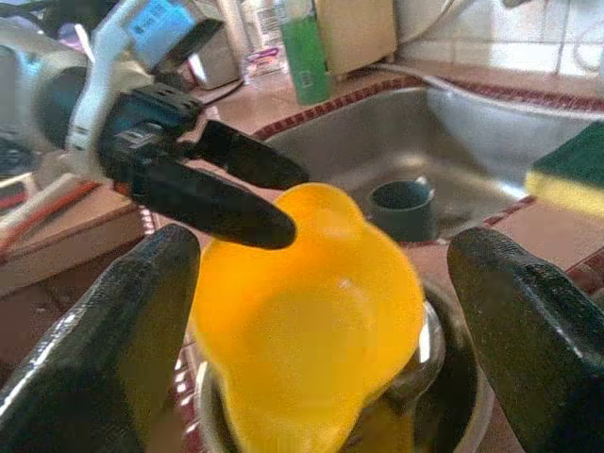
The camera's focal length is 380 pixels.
The z-distance from the camera to the bowl at (311, 302) is 20.6 centimeters.
The range from the camera to point (467, 142) is 58.3 centimeters.
For point (276, 156) versus point (416, 414), the deeper object is point (276, 156).
